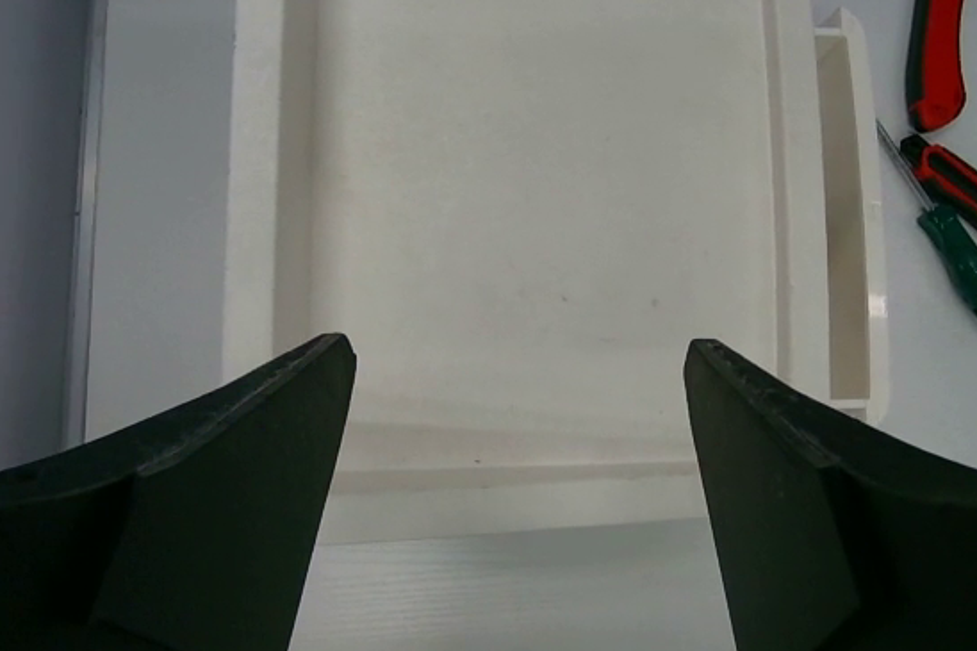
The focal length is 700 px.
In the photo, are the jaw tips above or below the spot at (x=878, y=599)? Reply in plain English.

In the photo, the jaw tips are above the spot at (x=878, y=599).

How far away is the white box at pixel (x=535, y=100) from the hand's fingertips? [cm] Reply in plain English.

That's about 12.5 cm.

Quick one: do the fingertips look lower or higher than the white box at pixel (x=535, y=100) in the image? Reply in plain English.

In the image, the fingertips appear lower than the white box at pixel (x=535, y=100).

